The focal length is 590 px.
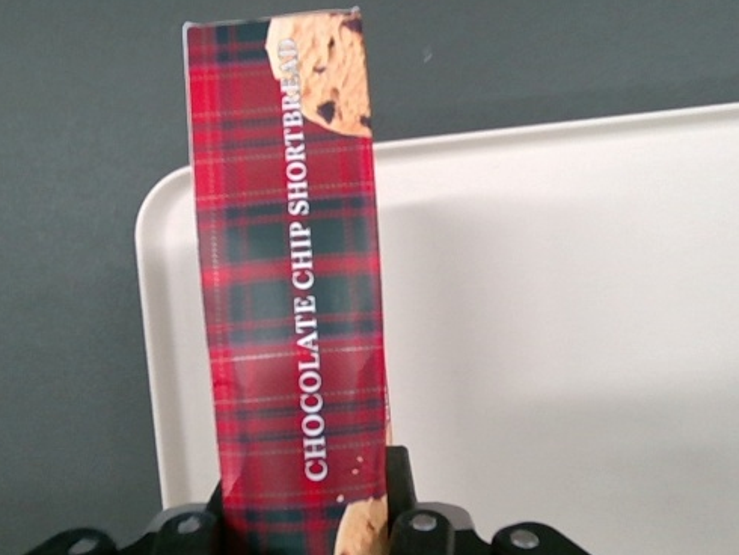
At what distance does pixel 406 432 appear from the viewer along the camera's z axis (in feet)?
0.972

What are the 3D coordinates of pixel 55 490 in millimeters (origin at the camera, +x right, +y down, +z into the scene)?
(-162, 110, 296)

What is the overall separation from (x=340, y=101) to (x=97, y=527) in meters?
0.279

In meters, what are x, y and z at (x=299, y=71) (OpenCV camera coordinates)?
(-0.014, -0.040, 0.113)

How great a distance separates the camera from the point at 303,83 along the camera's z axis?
0.113 metres

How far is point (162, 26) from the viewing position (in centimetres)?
30.3

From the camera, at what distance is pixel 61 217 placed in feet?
0.986

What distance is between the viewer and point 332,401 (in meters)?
0.112

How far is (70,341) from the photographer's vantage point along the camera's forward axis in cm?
29.9

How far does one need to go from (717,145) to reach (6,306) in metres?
0.376

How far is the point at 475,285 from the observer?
29.8cm

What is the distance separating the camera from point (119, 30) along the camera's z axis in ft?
0.994

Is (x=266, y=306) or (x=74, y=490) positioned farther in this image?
(x=74, y=490)

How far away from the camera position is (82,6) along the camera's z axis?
303mm

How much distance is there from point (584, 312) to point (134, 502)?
0.819 feet

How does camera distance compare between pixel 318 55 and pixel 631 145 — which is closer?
pixel 318 55

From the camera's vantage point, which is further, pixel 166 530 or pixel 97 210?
pixel 97 210

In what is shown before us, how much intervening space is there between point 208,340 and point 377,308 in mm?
33

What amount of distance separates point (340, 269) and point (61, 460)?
0.259m

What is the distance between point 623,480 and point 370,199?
0.253 m

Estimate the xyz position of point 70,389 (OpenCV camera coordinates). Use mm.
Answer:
(-155, 58, 298)
